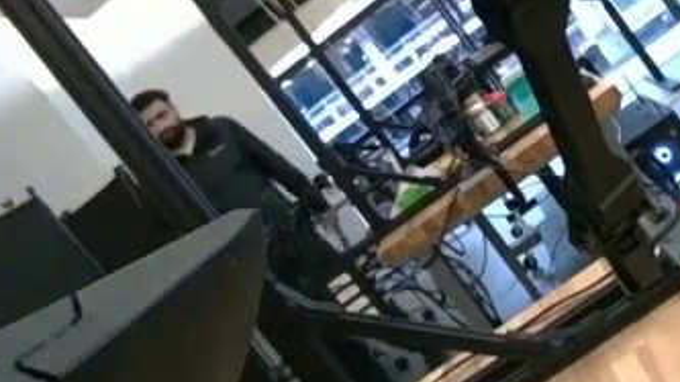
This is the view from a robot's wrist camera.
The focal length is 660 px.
Input: Report the depth value at pixel (x=64, y=342).
[A] 15.3 centimeters
[B] 7.0 centimeters
[C] 3.2 centimeters
Output: B
Input: So is pixel (x=370, y=45) further from the camera than 700 centimeters, would you say?
[A] Yes
[B] No
Output: B
Input: camera to pixel (x=464, y=272) distance pls
[A] 191.5 centimeters
[B] 101.9 centimeters
[C] 359.7 centimeters
Output: A
Input: Which is closer to where the photo was taken from, pixel (x=501, y=372) or pixel (x=201, y=244)?
[A] pixel (x=201, y=244)
[B] pixel (x=501, y=372)
Output: A
